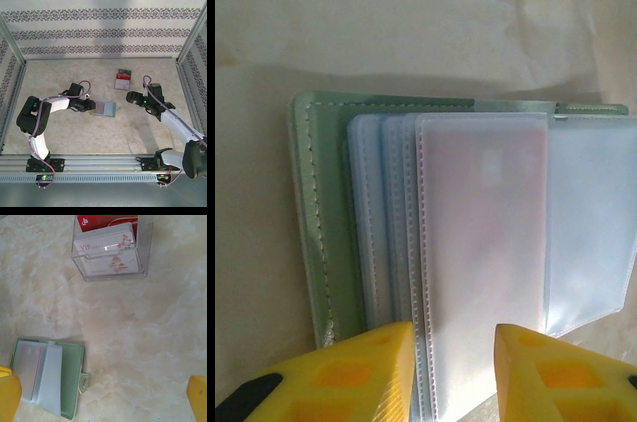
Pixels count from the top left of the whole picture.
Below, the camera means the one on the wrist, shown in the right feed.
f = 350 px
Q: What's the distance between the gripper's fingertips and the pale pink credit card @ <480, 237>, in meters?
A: 0.029 m
